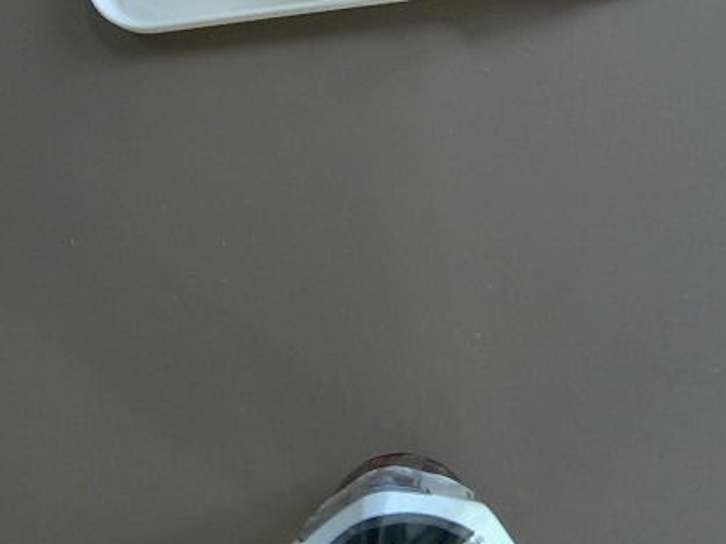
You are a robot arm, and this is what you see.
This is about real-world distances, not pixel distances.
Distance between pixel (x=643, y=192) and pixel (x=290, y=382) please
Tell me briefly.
Approximately 17.6 cm.
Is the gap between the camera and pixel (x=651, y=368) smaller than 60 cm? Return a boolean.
true
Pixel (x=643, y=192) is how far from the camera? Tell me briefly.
Looks like 35.6 cm.
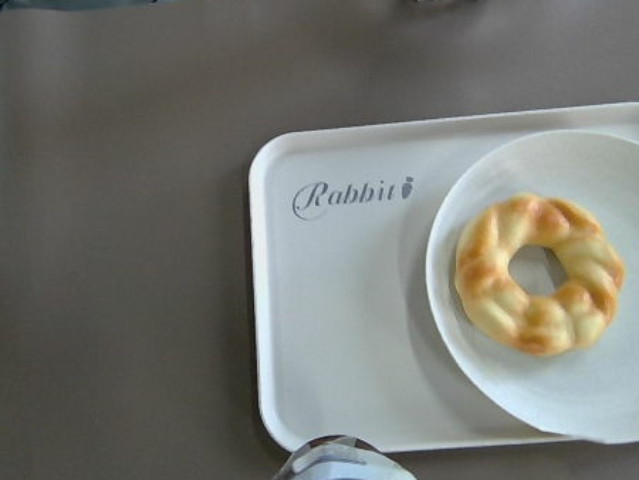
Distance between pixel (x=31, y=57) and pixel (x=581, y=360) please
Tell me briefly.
Approximately 46.0 cm.
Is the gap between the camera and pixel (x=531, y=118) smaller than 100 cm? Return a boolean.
true
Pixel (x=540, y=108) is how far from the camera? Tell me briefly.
Looks like 48.0 cm.
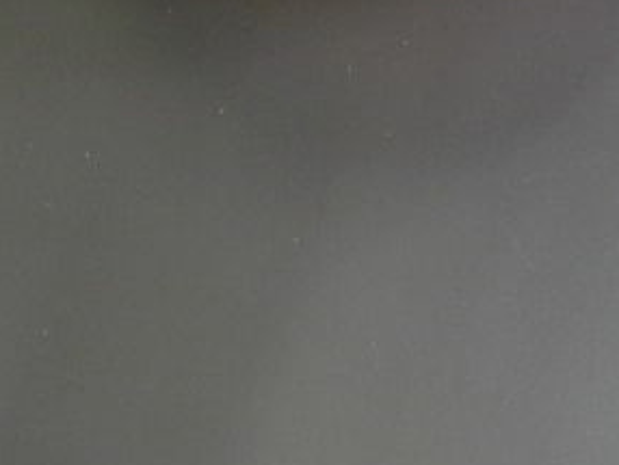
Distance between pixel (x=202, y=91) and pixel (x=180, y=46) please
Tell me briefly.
Approximately 1.9 cm.
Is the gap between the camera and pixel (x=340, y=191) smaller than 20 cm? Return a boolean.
false
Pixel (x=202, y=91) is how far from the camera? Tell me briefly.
Looks like 39.4 cm.
